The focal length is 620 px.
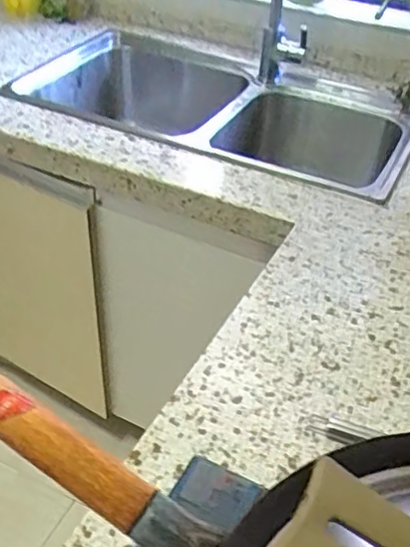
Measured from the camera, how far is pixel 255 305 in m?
0.752

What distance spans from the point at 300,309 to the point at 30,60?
0.866m

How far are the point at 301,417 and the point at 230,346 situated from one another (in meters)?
0.119

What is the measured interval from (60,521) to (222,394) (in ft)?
2.903

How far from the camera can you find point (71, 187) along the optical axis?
1.054 metres

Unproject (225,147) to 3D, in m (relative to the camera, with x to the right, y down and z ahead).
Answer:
(0.035, -0.213, 1.060)

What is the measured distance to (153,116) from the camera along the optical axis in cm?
142.0

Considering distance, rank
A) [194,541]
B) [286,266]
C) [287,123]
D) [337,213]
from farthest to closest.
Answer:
1. [287,123]
2. [337,213]
3. [286,266]
4. [194,541]

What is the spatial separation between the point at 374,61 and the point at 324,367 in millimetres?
799

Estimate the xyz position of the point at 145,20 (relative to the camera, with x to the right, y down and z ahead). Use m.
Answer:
(-0.140, -0.588, 1.469)

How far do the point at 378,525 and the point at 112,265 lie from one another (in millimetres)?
873

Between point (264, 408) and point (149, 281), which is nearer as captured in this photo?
point (264, 408)

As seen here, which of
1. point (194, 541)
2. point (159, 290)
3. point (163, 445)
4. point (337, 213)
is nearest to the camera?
point (194, 541)

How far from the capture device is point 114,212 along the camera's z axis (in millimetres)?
1048

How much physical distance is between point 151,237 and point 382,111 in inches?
20.40

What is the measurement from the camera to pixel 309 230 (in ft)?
2.883

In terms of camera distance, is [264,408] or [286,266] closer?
[264,408]

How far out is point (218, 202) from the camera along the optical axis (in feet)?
3.096

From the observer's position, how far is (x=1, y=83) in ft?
3.927

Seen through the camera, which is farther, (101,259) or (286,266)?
(101,259)

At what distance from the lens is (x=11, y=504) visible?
4.458 feet

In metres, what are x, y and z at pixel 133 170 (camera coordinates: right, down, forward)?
(-0.114, -0.163, 0.985)

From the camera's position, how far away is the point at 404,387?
662mm
